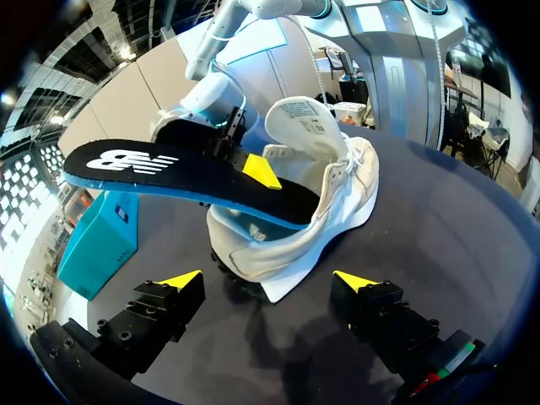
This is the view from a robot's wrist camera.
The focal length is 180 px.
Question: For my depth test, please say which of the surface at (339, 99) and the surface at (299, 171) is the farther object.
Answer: That would be the surface at (339, 99).

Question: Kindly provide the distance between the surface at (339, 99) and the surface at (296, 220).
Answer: Best guess: 2.989 metres.

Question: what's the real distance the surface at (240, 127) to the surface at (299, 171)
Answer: About 0.094 metres, straight-line.

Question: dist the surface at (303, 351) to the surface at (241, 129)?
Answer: ~0.269 metres

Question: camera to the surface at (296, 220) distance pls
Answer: Depth: 0.145 metres.

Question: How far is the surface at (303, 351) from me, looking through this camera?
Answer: Roughly 0.136 metres.

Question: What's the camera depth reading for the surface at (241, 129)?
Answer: The surface at (241, 129) sits about 0.212 metres away.

